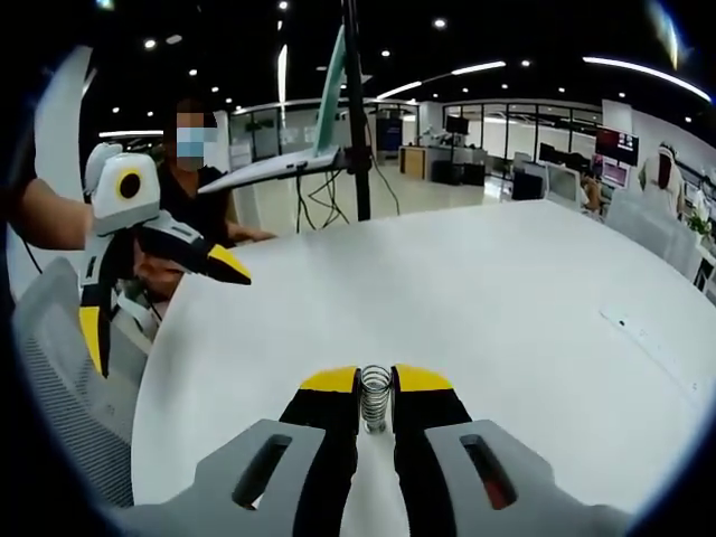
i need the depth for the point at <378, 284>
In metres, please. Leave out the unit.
0.312
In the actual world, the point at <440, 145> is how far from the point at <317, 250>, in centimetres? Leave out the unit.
495.5
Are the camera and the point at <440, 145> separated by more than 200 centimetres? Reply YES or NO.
YES
